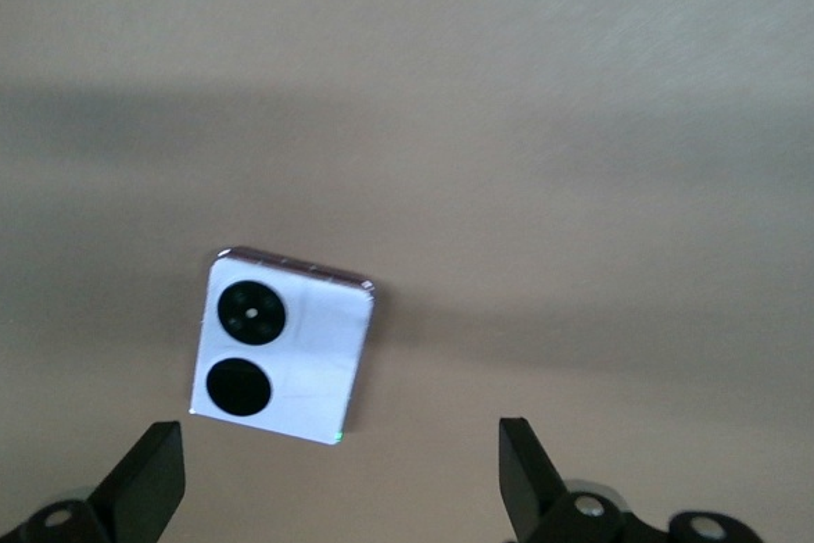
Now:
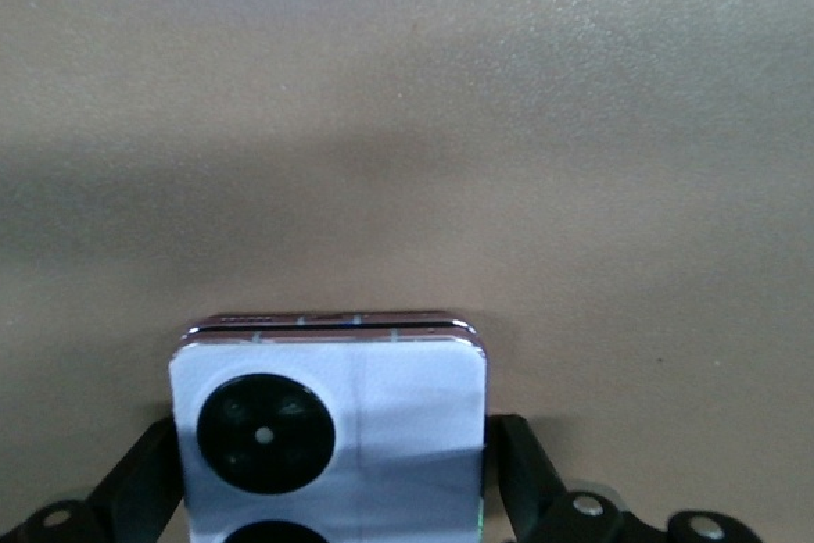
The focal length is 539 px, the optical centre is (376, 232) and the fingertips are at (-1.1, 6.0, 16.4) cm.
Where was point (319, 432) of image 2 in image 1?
[278, 318]
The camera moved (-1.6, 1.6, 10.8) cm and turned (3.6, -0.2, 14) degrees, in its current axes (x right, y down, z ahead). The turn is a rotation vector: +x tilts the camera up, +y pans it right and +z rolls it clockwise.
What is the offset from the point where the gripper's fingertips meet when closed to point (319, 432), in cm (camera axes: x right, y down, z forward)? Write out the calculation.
In image 1: (278, 318)
Lens distortion: small
Corrected for the turn = (278, 318) rotated by (-3.6, 0.2, -14) degrees = (307, 374)
Disparity in y = 374 - 432 = -58 px
Pixels from centre = 374 - 232 = 142 px
Depth = (focal length × move down - pixels from centre × move ahead) / disparity = (539 × 1.6 - 142 × 10.8) / (-58) = (862.4 - 1533.6) / (-58) = -671.2 / (-58) = 11.6 cm
Right of the camera = (x - centre x) × depth / focal length = (319 - 376) × 11.6 / 539 = -1.2 cm
Down from the camera = (y - centre y) × depth / focal length = (432 - 232) × 11.6 / 539 = 4.3 cm
Offset = (right, down, depth) - fingertips = (-1.2, 4.3, 11.6) - (-1.1, 6.0, 16.4) = (-0.1, -1.7, -4.8) cm
Would the fingertips close on that exact spot? no
